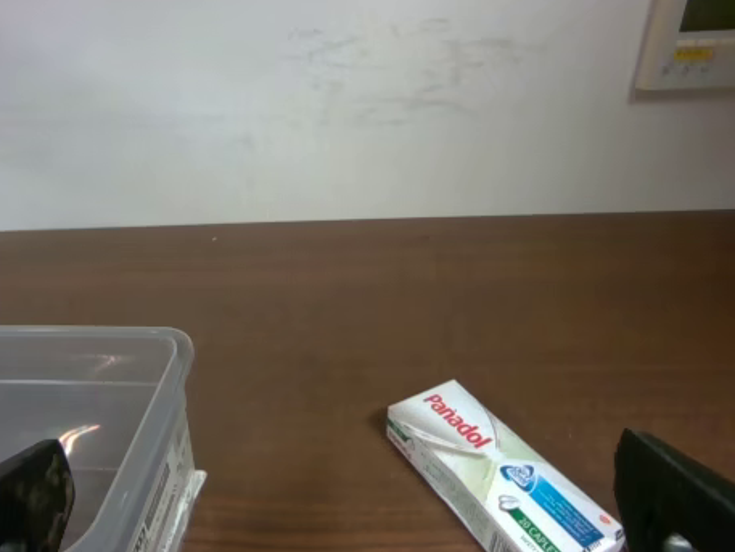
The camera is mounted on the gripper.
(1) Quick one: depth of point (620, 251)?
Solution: About 55.9 cm.
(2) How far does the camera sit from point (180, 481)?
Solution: About 25.3 cm.
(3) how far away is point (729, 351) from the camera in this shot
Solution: About 41.2 cm.
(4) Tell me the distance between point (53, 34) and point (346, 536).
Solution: About 54.5 cm.
